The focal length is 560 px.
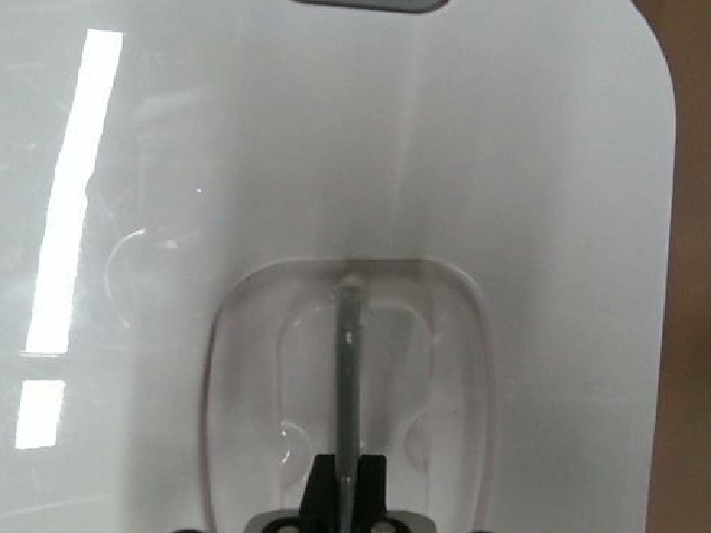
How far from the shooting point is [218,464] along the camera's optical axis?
186mm

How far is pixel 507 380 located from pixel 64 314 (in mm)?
146

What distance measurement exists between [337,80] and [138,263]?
84mm

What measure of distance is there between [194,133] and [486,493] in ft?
0.51

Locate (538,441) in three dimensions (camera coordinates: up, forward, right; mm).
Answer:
(-62, 195, 65)

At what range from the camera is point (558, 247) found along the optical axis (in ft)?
0.62

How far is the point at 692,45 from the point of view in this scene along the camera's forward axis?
509 millimetres

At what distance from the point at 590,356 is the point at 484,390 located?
1.57 inches

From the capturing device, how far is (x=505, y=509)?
0.19 m

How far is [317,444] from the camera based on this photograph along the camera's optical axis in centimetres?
18.7

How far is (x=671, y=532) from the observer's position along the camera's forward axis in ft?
2.01

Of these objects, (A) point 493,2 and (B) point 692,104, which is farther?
(B) point 692,104

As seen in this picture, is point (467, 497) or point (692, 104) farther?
point (692, 104)

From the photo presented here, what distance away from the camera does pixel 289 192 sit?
0.18 meters

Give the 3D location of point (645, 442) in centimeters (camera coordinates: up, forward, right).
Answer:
(-6.4, 19.6, 10.5)

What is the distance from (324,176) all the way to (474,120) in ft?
0.17

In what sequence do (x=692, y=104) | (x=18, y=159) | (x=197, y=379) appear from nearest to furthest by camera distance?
(x=18, y=159), (x=197, y=379), (x=692, y=104)

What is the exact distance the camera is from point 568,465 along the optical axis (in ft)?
0.64

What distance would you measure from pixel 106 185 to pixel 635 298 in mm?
178

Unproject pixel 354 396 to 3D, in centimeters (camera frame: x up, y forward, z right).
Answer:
(-4.0, 17.2, 0.0)

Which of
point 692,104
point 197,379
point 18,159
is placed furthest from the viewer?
point 692,104

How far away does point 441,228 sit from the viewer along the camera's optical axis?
0.616ft
